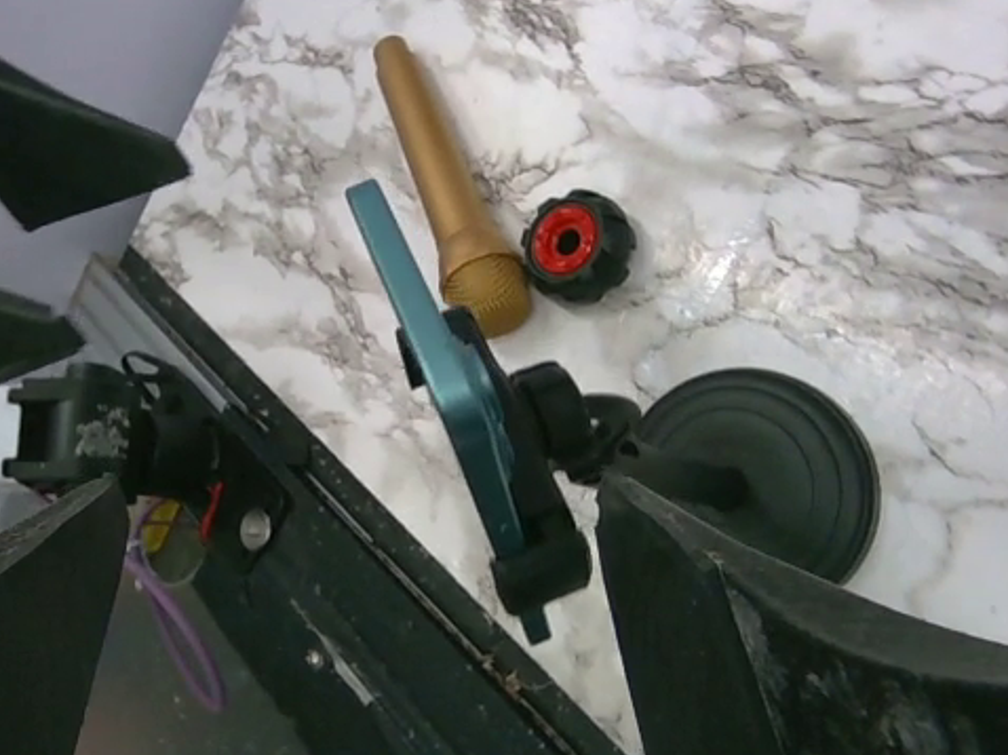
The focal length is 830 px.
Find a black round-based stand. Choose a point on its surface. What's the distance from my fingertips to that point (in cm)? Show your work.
Where the fingertips would meet: pixel (359, 491), depth ≈ 14.9 cm
Black round-based stand: pixel (751, 446), depth ≈ 36.3 cm
Forward = object depth - fingertip depth = 36.3 - 14.9 = 21.4 cm
Right of the fingertips ≈ 16.4 cm
Down from the fingertips ≈ 0.9 cm
Straight-line distance = √(forward² + right² + down²) = √(21.4² + 16.4² + 0.9²) = 27.0 cm
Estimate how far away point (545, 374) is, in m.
0.218
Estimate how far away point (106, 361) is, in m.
0.762
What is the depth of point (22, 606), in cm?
10.5
